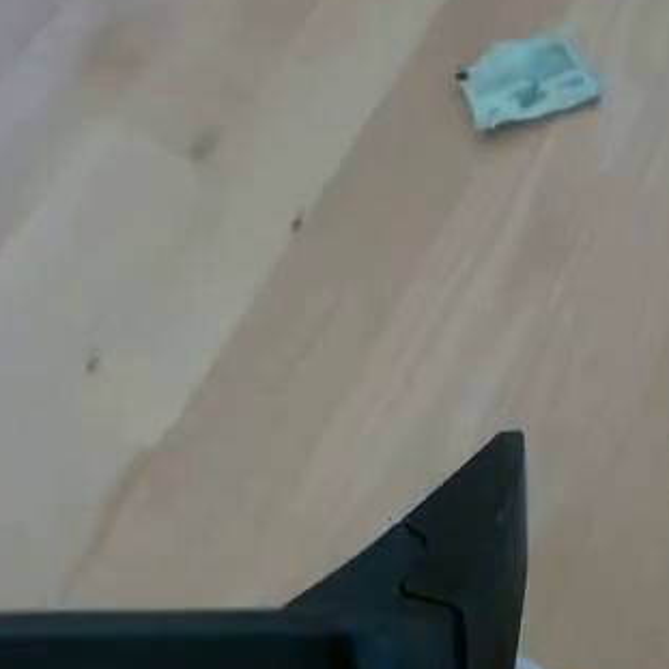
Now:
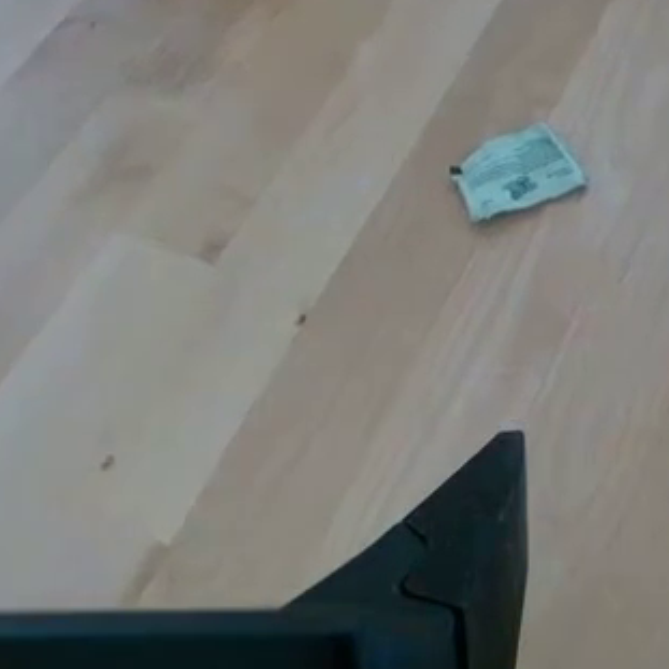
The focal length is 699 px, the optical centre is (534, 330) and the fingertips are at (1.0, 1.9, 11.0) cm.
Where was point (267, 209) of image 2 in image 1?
[262, 108]
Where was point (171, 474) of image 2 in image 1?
[158, 378]
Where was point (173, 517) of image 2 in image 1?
[161, 421]
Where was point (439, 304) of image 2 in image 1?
[441, 214]
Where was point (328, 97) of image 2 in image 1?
out of view
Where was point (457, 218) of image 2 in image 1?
[461, 125]
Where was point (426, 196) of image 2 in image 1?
[430, 100]
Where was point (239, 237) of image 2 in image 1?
[232, 137]
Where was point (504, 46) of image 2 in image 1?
out of view
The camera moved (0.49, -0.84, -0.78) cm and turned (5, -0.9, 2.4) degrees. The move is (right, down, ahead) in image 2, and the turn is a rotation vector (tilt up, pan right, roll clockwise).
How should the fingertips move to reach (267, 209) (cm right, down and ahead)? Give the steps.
In image 1: (262, 108)
Lens distortion: small
Corrected for the turn = (262, 108) rotated by (-5, 0.9, -2.4) degrees = (273, 185)
Parallax in y = 185 − 209 = -24 px
Pixels from centre = 185 − 330 = -145 px
Depth = (focal length × move down − pixels from centre × move ahead) / parallax = (699 × (-0.84) − (-145) × (-0.78)) / (-24) = (-587.16 − 113.1) / (-24) = -700.26 / (-24) = 29.2 cm
Right of the camera = (x − centre x) × depth / focal length = (267 − 534) × 29.2 / 699 = -11.2 cm
Down from the camera = (y − centre y) × depth / focal length = (209 − 330) × 29.2 / 699 = -5.1 cm
Offset = (right, down, depth) − fingertips = (-11.2, -5.1, 29.2) − (1.0, 1.9, 11.0) = (-12.2, -7.0, 18.2) cm
Between the fingers? no
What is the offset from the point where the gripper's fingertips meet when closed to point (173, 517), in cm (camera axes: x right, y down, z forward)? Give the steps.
In image 1: (161, 421)
Lens distortion: small
Corrected for the turn = (161, 421) rotated by (-5, 0.9, -2.4) degrees = (175, 498)
Parallax in y = 498 − 517 = -19 px
Pixels from centre = 498 − 330 = 168 px
Depth = (focal length × move down − pixels from centre × move ahead) / parallax = (699 × (-0.84) − 168 × (-0.78)) / (-19) = (-587.16 − (-131.04)) / (-19) = -456.12 / (-19) = 24.0 cm
Right of the camera = (x − centre x) × depth / focal length = (173 − 534) × 24.0 / 699 = -12.4 cm
Down from the camera = (y − centre y) × depth / focal length = (517 − 330) × 24.0 / 699 = 6.4 cm
Offset = (right, down, depth) − fingertips = (-12.4, 6.4, 24.0) − (1.0, 1.9, 11.0) = (-13.4, 4.5, 13.0) cm
Between the fingers? no
